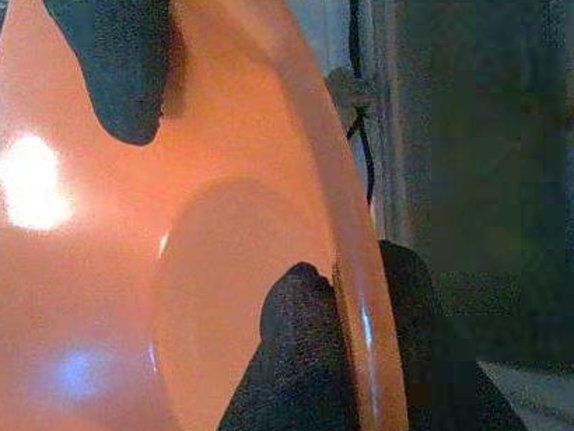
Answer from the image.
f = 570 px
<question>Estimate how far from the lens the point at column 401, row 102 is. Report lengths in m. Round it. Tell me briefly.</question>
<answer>Looks like 0.49 meters.</answer>
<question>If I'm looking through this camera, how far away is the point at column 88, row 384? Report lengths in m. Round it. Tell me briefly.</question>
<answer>Looks like 0.22 meters.</answer>
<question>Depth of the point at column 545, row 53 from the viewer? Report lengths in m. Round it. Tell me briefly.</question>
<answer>Approximately 0.49 meters.</answer>
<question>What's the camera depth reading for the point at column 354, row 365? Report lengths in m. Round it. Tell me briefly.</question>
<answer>Around 0.06 meters.</answer>
